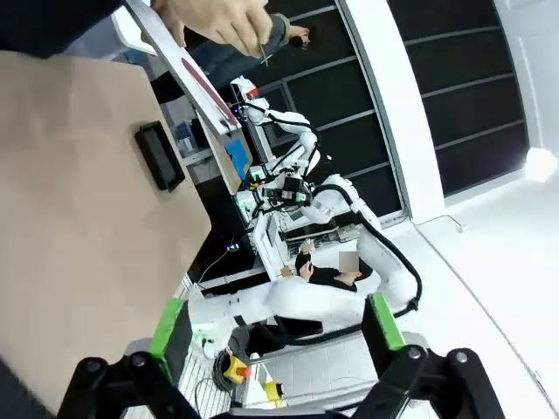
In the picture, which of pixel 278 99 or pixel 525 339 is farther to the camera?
pixel 278 99

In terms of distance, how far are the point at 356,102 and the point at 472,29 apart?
96.77 inches

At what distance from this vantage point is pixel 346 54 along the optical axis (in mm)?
4200

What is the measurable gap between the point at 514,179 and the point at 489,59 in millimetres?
2159

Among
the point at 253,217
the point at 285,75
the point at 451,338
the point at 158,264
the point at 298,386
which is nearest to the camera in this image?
the point at 158,264

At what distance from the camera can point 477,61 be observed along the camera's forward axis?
4.017 metres

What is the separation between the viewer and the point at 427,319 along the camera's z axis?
3.050 m

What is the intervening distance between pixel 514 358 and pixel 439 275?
160.1cm

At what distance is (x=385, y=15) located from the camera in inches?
143.77

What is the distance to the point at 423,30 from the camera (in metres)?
3.910

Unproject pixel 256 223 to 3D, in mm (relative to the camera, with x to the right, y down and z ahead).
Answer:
(-153, 65, 2164)

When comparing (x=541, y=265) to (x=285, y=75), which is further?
(x=285, y=75)

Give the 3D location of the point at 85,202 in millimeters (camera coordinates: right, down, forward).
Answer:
(-344, -20, 490)

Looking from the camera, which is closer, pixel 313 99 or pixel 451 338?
pixel 451 338

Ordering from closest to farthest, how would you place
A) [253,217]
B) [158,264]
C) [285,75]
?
[158,264], [253,217], [285,75]

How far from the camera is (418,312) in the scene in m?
3.205

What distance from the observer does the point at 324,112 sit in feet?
14.923

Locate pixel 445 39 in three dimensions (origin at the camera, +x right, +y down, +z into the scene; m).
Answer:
(2.616, -2.736, 3.932)

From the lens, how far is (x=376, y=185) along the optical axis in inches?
195.15

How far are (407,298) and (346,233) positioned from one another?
415.7 cm

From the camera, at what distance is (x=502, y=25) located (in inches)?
145.86

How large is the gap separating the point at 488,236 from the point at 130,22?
4.528 m

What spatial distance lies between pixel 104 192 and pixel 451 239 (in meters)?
4.521
